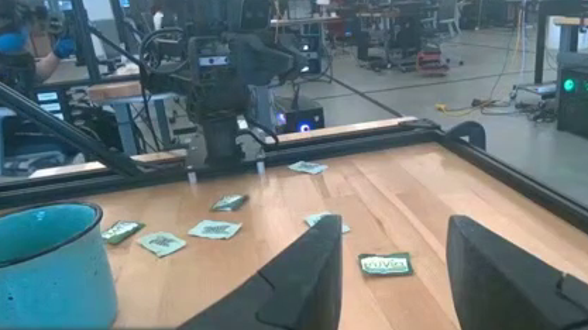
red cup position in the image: no red cup visible
